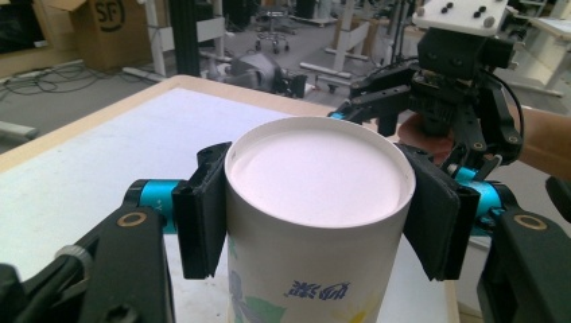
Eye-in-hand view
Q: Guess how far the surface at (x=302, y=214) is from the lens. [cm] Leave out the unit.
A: 7.9
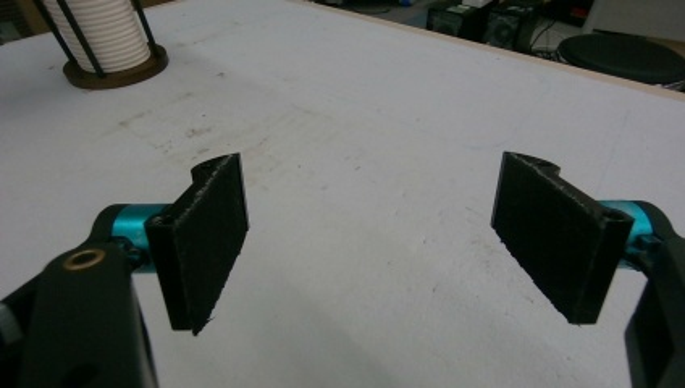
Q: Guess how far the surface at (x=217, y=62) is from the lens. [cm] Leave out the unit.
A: 41.8
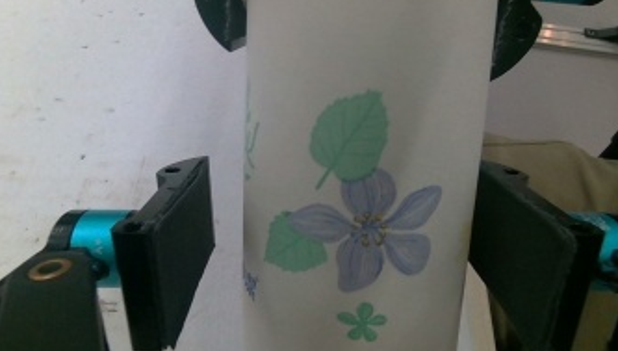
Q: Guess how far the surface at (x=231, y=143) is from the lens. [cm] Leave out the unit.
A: 22.1
